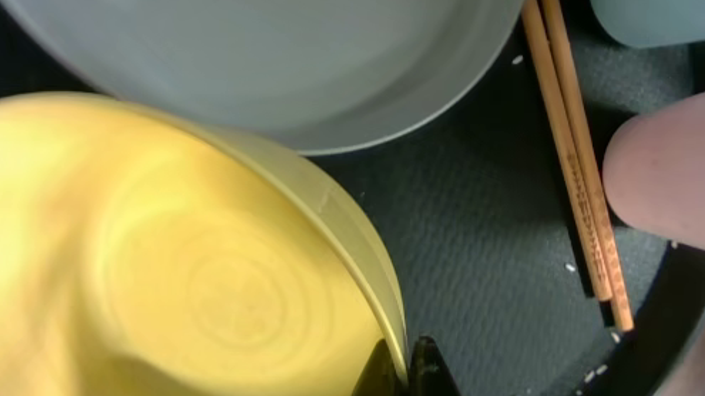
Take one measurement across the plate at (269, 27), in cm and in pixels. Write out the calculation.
True size ≈ 14.9 cm
Edges: (44, 48), (502, 48)
Apparent size = 502 − 44 = 458 px
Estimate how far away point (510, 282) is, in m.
0.209
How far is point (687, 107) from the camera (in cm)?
18.0
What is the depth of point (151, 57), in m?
0.154
